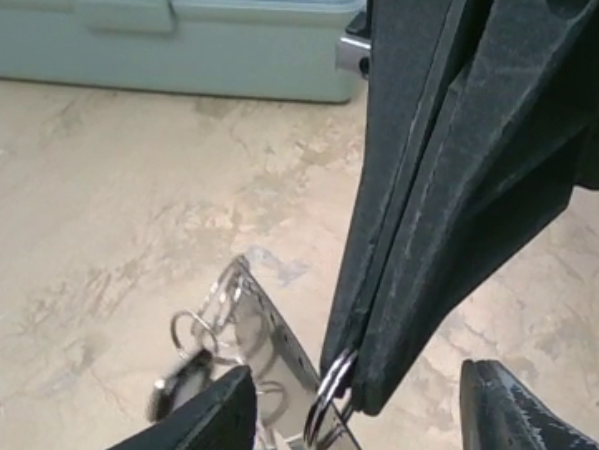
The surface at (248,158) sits 660 mm from the camera.
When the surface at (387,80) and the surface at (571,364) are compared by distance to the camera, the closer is the surface at (387,80).
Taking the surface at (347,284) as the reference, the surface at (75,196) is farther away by 515 mm.
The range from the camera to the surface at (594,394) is 445 mm.
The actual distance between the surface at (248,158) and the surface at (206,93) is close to 110 mm.
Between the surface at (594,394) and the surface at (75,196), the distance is 450 mm.
